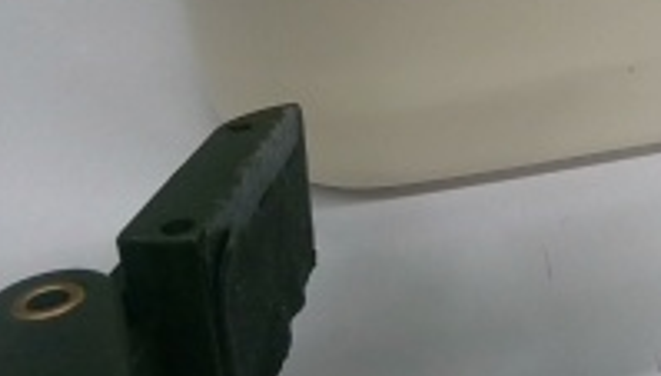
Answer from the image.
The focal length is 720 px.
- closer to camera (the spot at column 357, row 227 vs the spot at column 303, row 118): The spot at column 303, row 118.
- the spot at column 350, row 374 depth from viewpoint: 14.1 cm.
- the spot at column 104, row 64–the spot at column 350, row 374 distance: 9.4 cm.
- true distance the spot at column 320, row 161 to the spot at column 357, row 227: 2.1 cm.
